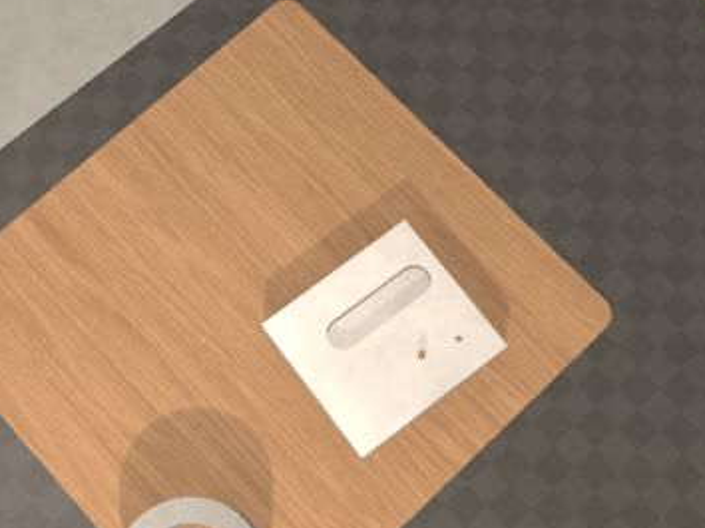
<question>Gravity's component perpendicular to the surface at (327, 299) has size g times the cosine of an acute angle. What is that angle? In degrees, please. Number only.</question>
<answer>0</answer>
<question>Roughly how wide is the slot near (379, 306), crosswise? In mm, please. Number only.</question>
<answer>26</answer>
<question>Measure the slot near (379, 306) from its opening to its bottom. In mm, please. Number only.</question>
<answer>11</answer>
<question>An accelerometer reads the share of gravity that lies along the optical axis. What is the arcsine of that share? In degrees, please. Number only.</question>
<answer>74</answer>
